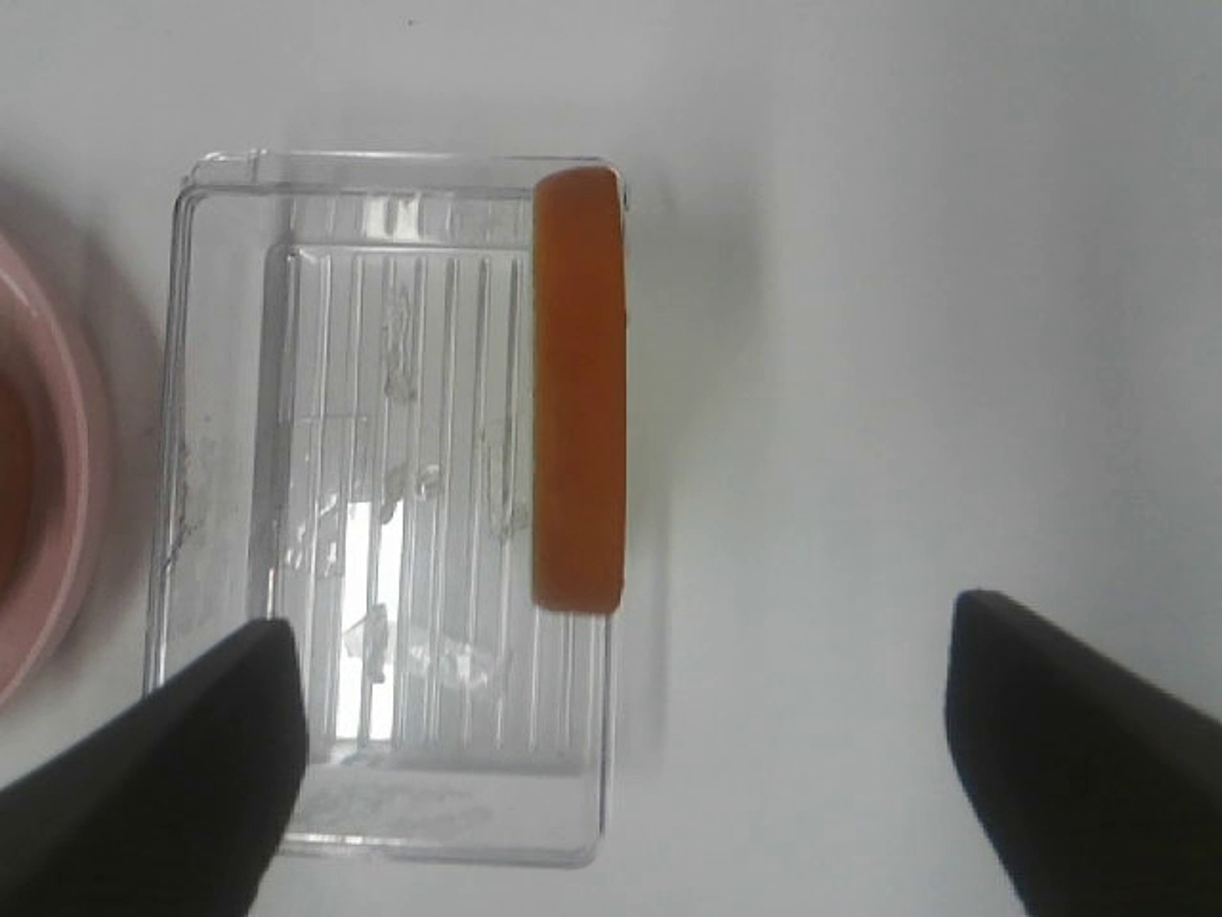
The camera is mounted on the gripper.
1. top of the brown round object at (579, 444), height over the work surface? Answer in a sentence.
Measured up from the work surface, the highest point of the brown round object at (579, 444) is at 5.5 inches.
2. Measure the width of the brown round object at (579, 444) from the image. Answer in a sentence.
To fit around the brown round object at (579, 444), the fingers should spread 0.7 inches.
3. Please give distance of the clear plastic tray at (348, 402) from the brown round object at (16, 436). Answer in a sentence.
Measured in 3D, the distance from the clear plastic tray at (348, 402) to the brown round object at (16, 436) is 4.1 inches.
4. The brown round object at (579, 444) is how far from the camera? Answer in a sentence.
Seen from the camera, the brown round object at (579, 444) lies at a depth of 7.4 inches.
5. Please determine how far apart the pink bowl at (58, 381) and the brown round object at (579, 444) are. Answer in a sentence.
In the real scene, the pink bowl at (58, 381) and the brown round object at (579, 444) are separated by 9.1 inches, point to point.
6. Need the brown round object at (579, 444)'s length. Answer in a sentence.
The physical length of the brown round object at (579, 444) comes to roughly 3.8 inches.
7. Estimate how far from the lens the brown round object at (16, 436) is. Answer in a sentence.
Measured from the camera, the brown round object at (16, 436) is 12.4 inches away.
